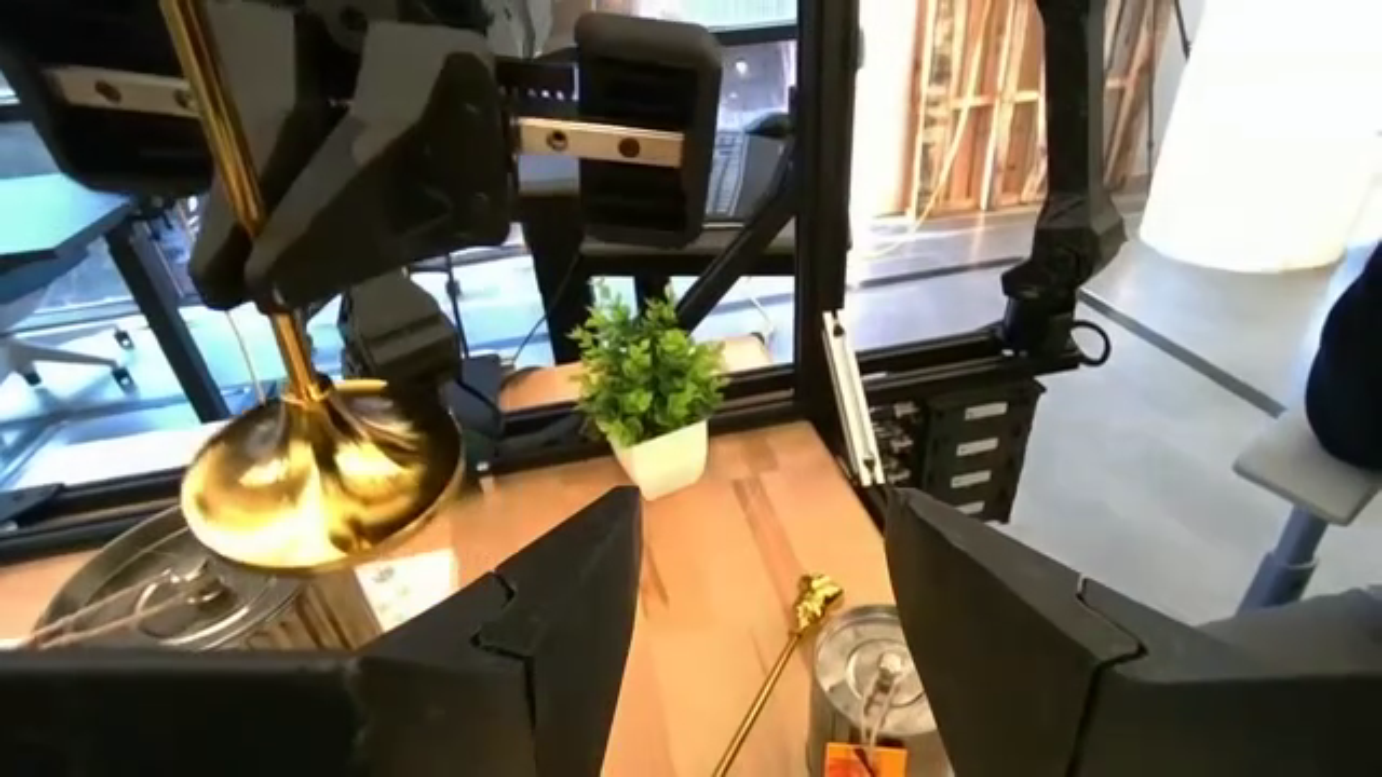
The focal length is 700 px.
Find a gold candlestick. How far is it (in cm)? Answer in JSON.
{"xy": [817, 590], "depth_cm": 46.9}
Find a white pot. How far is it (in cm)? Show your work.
Position in the image: (664, 462)
Endpoints: (627, 472), (707, 453)
Size in pixels = √((707 - 627)² + (472 - 453)²) = 82 px
Real size ≈ 6.8 cm
Distance from the camera = focal length · real size / size in pixels = 700 · 6.8 / 82 = 58.0 cm
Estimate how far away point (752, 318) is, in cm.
260.1
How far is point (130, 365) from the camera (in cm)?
263.9
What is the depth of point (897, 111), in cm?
325.5
